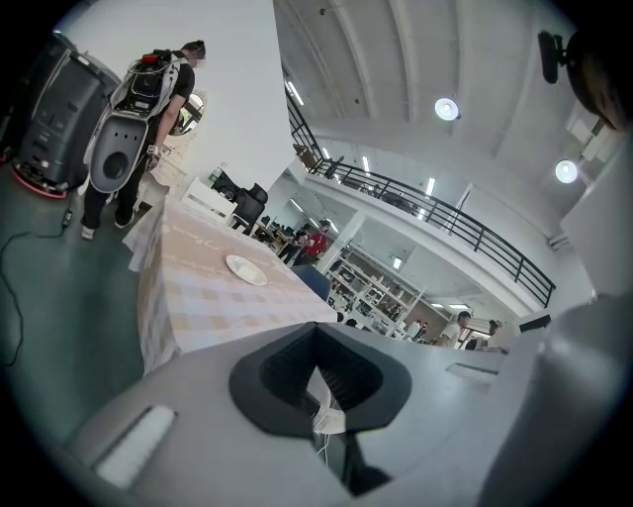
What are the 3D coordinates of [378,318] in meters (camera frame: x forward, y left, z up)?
(2.833, -1.273, -1.423)

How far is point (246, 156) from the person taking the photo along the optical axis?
5.965 ft

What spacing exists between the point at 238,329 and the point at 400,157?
5.17 metres

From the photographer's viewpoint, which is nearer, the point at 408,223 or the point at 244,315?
the point at 244,315

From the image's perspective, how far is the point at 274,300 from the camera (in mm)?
411

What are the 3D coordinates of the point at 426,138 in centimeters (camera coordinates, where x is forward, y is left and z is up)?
(275.4, -277.3, 283.3)

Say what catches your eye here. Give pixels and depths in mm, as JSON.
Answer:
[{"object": "plate", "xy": [245, 269], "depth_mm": 457}]

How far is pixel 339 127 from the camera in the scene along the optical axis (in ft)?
14.46

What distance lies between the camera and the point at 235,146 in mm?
1620

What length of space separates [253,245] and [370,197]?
3.28 metres

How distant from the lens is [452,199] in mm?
3330

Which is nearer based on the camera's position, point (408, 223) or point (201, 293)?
point (201, 293)

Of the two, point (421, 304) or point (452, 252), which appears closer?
point (452, 252)

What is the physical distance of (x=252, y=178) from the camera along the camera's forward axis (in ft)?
6.82

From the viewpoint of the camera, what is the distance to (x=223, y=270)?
351mm

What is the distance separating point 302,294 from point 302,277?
45.1 centimetres

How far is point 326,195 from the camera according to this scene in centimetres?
396.4

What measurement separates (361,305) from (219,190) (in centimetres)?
349.2
